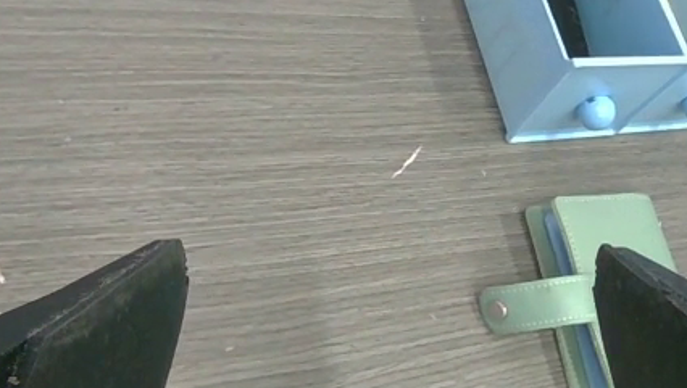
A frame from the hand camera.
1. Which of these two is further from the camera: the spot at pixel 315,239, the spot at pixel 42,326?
the spot at pixel 315,239
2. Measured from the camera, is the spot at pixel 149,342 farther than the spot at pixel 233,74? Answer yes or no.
no
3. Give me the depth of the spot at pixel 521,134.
36.9 cm
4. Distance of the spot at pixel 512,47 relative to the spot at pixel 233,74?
14.5 cm
